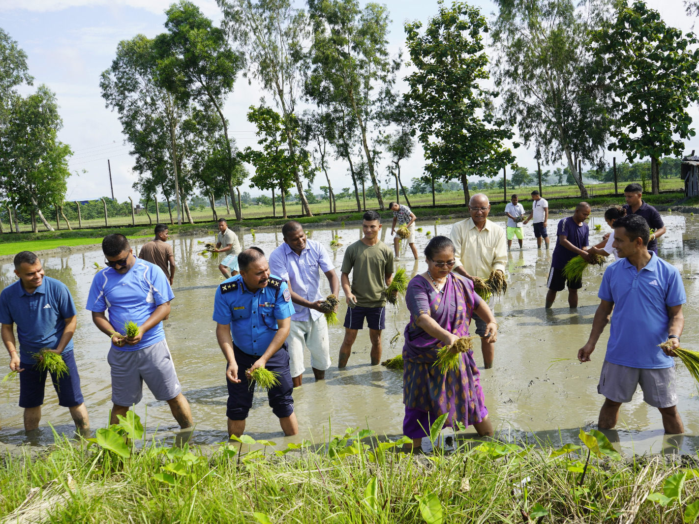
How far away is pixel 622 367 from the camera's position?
4.10m

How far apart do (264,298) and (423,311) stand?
54.8 inches

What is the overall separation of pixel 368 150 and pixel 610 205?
56.5 ft

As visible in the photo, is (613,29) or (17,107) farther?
(17,107)

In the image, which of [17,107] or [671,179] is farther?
[671,179]

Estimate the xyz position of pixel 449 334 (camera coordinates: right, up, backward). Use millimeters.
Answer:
(723, -519, -3857)

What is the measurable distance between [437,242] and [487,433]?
5.22 ft

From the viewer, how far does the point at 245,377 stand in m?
4.48

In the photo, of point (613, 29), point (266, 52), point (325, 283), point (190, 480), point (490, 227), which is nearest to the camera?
point (190, 480)

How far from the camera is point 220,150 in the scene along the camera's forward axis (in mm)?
42147

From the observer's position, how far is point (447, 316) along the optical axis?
159 inches

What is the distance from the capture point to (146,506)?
298 centimetres

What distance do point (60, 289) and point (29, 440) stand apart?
150 cm

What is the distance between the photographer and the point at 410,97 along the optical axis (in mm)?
36655

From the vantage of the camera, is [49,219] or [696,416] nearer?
[696,416]

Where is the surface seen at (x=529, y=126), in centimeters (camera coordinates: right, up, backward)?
(1330, 1002, -3959)

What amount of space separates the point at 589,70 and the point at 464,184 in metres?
11.0

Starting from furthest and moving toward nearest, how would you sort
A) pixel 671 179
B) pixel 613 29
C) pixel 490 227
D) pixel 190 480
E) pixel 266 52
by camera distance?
pixel 671 179
pixel 266 52
pixel 613 29
pixel 490 227
pixel 190 480

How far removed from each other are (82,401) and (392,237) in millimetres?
19429

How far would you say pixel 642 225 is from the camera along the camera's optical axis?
407 cm

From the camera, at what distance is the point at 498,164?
36.0 m

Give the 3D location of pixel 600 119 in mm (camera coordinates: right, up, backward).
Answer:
(16883, 9603, -36026)

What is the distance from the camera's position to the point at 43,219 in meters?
46.3
